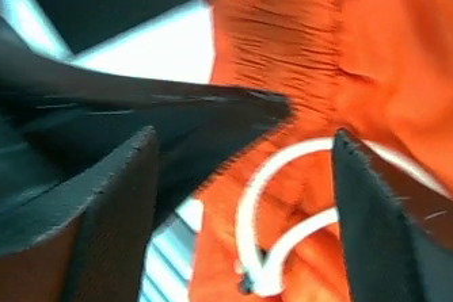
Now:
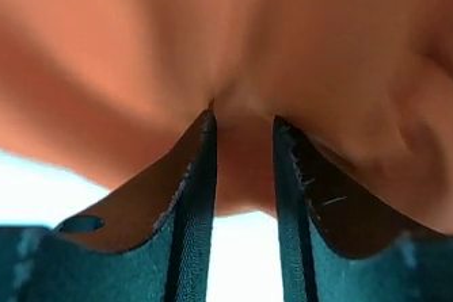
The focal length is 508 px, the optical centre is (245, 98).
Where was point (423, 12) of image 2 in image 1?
out of view
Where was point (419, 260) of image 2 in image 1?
on the gripper
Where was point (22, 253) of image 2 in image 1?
on the gripper
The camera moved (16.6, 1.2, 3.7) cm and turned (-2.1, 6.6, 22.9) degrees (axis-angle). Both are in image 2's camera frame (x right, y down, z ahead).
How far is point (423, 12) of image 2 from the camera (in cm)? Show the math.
Match in image 1: out of view, so can't triangulate
Depth by eye ≈ 13.0 cm
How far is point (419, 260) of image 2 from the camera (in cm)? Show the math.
Match in image 1: it moves with the camera, so can't triangulate
Depth by eye ≈ 3.4 cm
